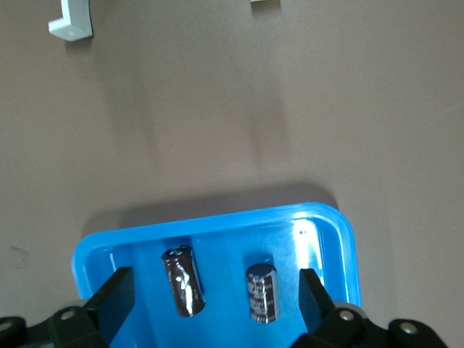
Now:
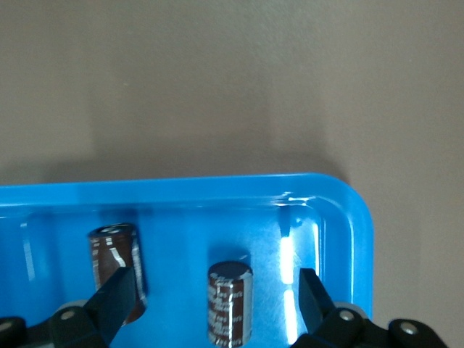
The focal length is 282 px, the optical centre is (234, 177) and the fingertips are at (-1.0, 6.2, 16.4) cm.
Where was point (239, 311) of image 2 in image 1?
[270, 297]
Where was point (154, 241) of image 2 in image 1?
[205, 256]
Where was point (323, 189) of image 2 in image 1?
[318, 213]
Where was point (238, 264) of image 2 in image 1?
[265, 266]
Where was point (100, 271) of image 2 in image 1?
[173, 282]
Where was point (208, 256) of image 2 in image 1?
[244, 262]
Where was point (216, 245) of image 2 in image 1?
[248, 254]
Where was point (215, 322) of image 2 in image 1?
[255, 306]
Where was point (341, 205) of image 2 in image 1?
[331, 221]
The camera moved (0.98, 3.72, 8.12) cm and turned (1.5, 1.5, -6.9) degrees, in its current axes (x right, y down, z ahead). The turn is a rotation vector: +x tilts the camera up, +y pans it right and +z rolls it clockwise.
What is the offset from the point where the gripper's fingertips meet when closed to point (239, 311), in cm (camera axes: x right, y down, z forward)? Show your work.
Same point in image 1: (270, 297)
Lens distortion: small
Corrected for the turn = (270, 297) rotated by (-1.5, -1.5, 6.9) degrees = (248, 309)
Shift in x = 248 − 239 = 9 px, too small to triangulate
Depth ≈ 17.4 cm
Right of the camera = (x − centre x) × depth ÷ focal length = (239 − 234) × 17.4 ÷ 282 = 0.3 cm
Down from the camera = (y − centre y) × depth ÷ focal length = (311 − 177) × 17.4 ÷ 282 = 8.3 cm
Offset = (right, down, depth) − fingertips = (0.3, 8.3, 17.4) − (-1.0, 6.2, 16.4) = (1.3, 2.1, 1.0) cm
If I closed now, would that point be between the fingertips? no
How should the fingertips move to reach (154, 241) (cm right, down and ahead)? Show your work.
Same point in image 1: (205, 256)
Lens distortion: small
Corrected for the turn = (205, 256) rotated by (-1.5, -1.5, 6.9) degrees = (187, 260)
Shift in x = 187 − 154 = 33 px
Pixels from centre = 187 − 234 = -47 px
Depth = (focal length × move right − pixels from centre × move ahead) ÷ shift = (282 × 0.98 − (-47) × 8.12) ÷ 33 = (276.36 − (-381.64)) ÷ 33 = 658 ÷ 33 = 19.9 cm
Right of the camera = (x − centre x) × depth ÷ focal length = (154 − 234) × 19.9 ÷ 282 = -5.6 cm
Down from the camera = (y − centre y) × depth ÷ focal length = (241 − 177) × 19.9 ÷ 282 = 4.5 cm
Offset = (right, down, depth) − fingertips = (-5.6, 4.5, 19.9) − (-1.0, 6.2, 16.4) = (-4.6, -1.7, 3.5) cm
If I closed now, would that point be between the fingertips? no
